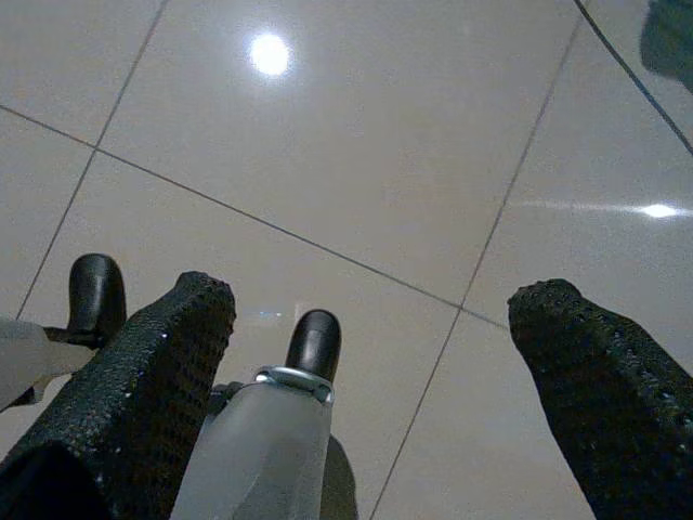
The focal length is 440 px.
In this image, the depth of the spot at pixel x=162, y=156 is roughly 61 cm.
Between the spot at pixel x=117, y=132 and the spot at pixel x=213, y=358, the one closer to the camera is the spot at pixel x=213, y=358.
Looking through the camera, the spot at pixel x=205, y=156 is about 61 cm away.
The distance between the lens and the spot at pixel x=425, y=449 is 62 cm.
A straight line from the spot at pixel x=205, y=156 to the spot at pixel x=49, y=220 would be 23 cm long.
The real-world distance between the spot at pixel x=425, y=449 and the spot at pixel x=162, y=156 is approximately 56 cm.
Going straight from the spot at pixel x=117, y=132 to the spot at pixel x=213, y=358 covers 62 cm.
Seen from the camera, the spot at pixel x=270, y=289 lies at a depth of 61 cm.
